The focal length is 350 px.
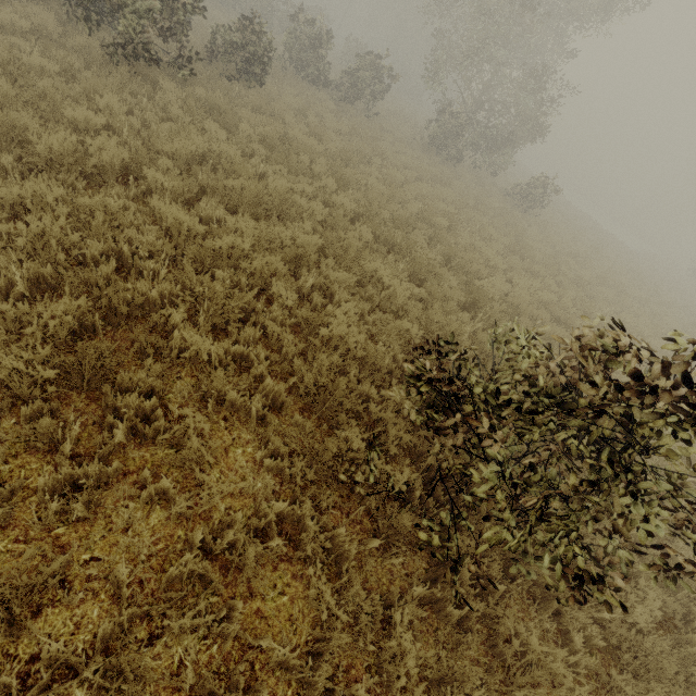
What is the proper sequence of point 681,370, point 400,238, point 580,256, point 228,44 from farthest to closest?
point 580,256, point 228,44, point 400,238, point 681,370

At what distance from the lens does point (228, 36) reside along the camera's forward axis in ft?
39.7

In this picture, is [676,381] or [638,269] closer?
[676,381]

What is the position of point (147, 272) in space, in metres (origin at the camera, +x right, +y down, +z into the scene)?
(-2.64, -1.00, 4.59)

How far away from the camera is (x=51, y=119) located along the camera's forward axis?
5695mm

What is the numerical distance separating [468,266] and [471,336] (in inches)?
125

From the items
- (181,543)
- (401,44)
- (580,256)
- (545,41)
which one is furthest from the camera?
(401,44)

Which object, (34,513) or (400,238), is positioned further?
(400,238)

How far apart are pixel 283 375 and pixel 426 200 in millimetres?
10375

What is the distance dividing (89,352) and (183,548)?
1882 mm

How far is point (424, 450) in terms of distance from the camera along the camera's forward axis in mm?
4520

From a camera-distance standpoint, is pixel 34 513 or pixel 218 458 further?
pixel 218 458

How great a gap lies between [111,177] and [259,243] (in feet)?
8.38

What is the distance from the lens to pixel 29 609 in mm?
2320

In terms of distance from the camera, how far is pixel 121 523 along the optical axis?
279cm

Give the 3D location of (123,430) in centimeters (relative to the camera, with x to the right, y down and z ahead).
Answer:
(-201, 74, 312)

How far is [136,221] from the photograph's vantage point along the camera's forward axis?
5.02 metres

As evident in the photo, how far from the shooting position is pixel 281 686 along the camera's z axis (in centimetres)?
259

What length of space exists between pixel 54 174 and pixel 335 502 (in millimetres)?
5984

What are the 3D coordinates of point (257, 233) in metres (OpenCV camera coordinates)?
(-1.50, -1.90, 5.75)

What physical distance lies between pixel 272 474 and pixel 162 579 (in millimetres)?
1238
